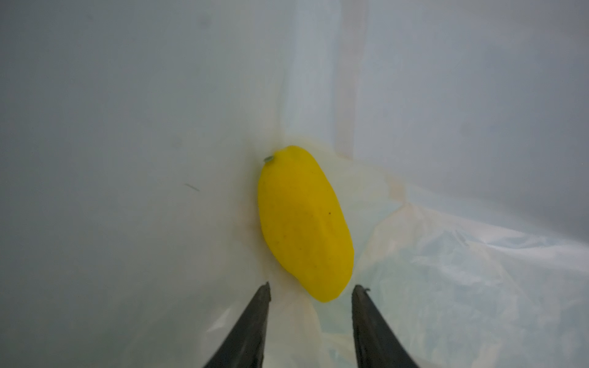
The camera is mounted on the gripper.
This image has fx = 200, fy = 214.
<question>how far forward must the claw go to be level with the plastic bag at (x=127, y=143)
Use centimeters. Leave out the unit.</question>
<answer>2.4</answer>
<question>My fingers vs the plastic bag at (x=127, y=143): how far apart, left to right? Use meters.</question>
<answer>0.078 to the left</answer>
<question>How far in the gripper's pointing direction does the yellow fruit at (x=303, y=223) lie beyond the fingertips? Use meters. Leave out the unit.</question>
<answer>0.037</answer>
